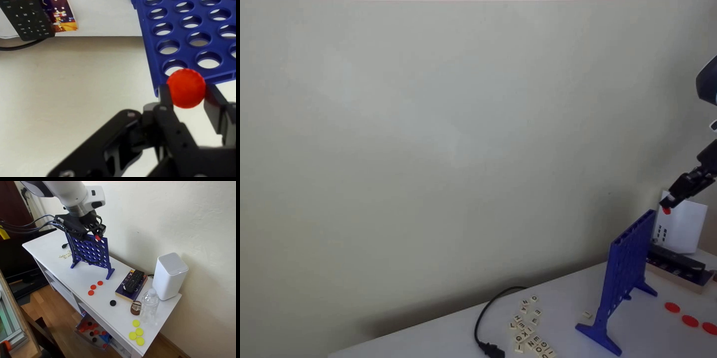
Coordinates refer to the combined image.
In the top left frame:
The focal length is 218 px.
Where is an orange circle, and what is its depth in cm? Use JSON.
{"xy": [186, 88], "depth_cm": 16.8}
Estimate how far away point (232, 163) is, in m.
0.087
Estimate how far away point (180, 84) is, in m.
0.169
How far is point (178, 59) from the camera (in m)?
0.225
